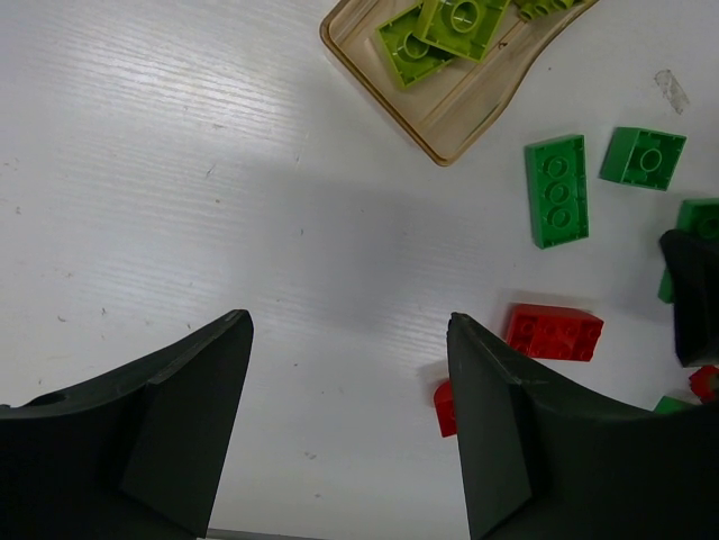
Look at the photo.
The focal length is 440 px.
Tell me the distance from the viewpoint to the orange-tan box at (449, 124). No need to be exact.

254 mm.

camera to the spot at (657, 352) distance pls
No need to be exact.

327 mm.

What is the distance between the camera and the spot at (349, 316)? No need to be exact.

290 mm.

Looking at this photo, what's the depth of the spot at (84, 487)? No need to be exact.

66 mm.

